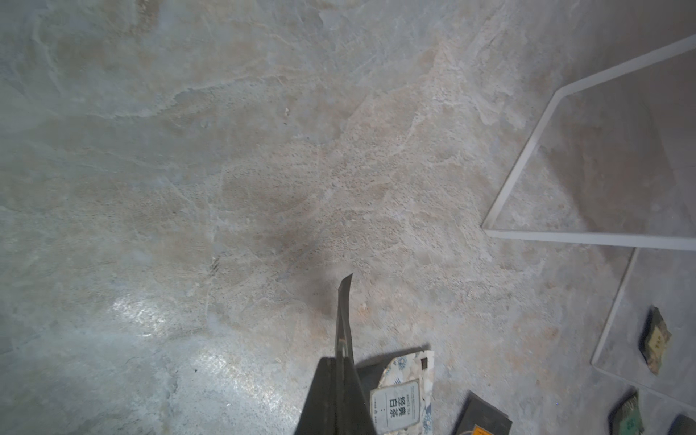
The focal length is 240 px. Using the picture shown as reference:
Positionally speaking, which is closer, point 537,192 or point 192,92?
point 192,92

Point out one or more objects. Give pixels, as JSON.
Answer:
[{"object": "held bag", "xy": [345, 316]}]

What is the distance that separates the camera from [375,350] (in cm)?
20.9

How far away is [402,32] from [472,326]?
0.887 ft

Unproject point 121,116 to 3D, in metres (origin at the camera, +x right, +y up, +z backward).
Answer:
(-0.126, 0.062, -0.141)

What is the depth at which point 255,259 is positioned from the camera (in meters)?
0.17

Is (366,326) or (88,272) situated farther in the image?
(366,326)

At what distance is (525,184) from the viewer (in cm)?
27.7

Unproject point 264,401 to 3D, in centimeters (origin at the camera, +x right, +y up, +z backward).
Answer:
(-5.3, -11.6, -17.5)

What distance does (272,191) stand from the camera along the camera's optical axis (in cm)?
17.4

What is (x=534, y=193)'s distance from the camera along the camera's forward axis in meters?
0.28

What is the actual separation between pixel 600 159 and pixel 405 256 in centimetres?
34.0

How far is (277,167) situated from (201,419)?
0.545 ft

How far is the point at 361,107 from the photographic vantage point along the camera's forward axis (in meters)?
0.20

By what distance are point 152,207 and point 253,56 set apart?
11.4 cm

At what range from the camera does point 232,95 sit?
0.16 m

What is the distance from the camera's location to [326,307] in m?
0.19

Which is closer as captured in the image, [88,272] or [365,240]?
[88,272]
